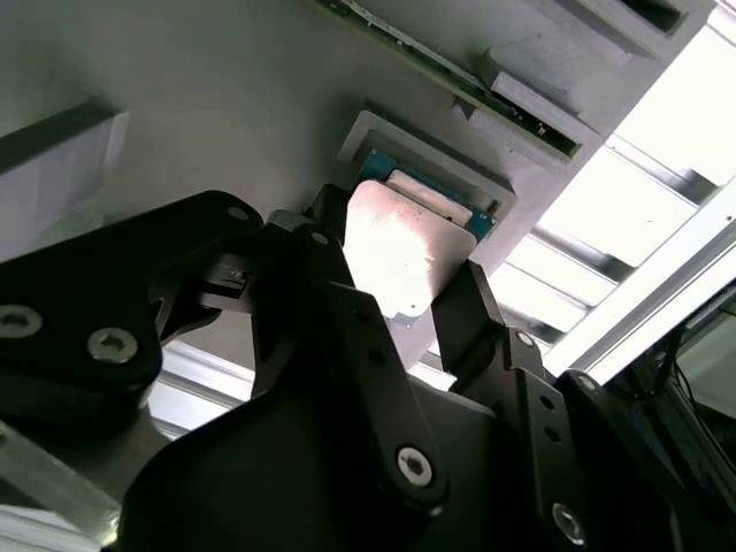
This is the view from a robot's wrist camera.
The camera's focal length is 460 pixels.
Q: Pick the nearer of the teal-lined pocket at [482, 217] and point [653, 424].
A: the teal-lined pocket at [482, 217]
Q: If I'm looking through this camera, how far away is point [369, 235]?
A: around 146 mm
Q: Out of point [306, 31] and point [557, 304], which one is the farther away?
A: point [557, 304]
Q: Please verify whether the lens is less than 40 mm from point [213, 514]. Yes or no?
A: no
